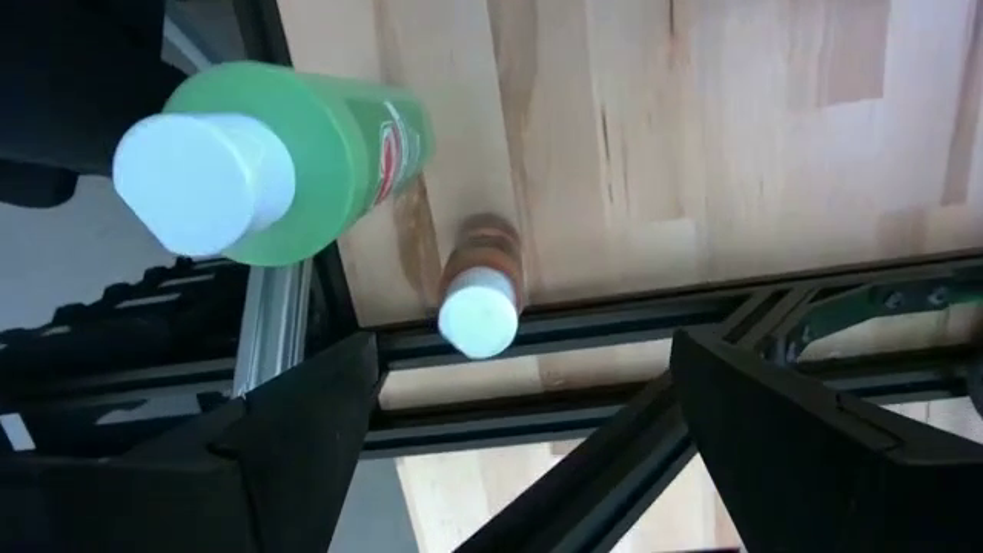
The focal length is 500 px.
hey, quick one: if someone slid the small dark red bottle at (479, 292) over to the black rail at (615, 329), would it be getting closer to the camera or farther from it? farther
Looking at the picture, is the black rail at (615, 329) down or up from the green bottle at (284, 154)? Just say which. down
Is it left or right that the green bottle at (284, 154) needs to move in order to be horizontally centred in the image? right
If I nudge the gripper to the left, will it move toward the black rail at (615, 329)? no
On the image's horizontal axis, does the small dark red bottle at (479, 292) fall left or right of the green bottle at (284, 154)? right
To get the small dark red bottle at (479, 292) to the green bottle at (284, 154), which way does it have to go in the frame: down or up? up
